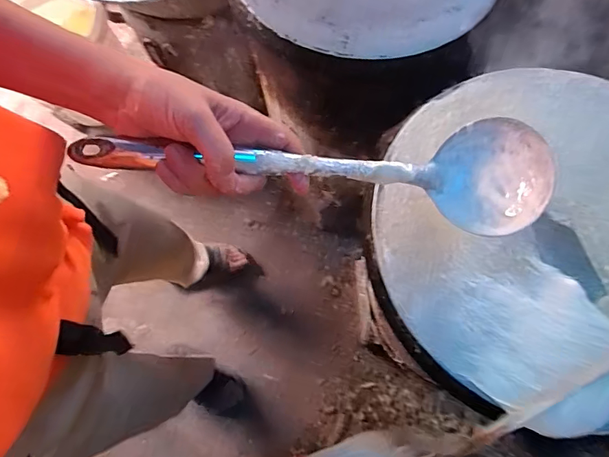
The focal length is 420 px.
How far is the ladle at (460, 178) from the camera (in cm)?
31.6
